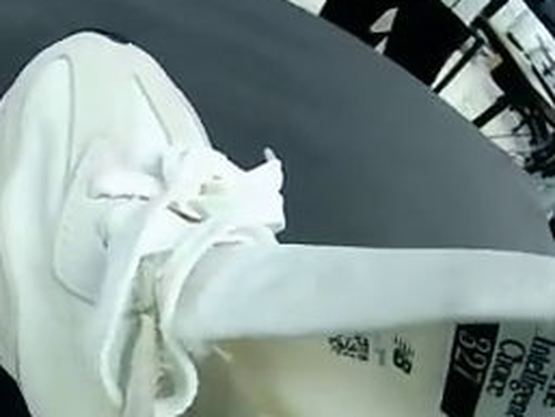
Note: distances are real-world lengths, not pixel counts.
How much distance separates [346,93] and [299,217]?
7.70 inches

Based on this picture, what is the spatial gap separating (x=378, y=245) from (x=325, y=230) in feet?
0.20

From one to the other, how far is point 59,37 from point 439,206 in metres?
0.40

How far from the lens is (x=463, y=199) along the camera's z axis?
1.739 feet

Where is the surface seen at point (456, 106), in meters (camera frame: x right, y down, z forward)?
(1.403, -0.778, 3.239)

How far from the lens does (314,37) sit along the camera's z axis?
1.622ft

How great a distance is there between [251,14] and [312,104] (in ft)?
0.40

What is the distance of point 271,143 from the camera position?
13.81 inches

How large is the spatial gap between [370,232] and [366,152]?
9.1 cm

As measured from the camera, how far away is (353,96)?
0.47 meters

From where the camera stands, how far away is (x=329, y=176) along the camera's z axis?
37.6 cm

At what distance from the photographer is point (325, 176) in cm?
37.2

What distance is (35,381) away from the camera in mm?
110

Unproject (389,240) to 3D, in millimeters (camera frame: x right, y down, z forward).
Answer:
(98, 25, 387)

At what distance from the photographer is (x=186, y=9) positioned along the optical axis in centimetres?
38.6

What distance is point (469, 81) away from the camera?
12.736 ft

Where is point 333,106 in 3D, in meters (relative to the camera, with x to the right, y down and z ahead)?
(0.058, -0.098, 0.437)
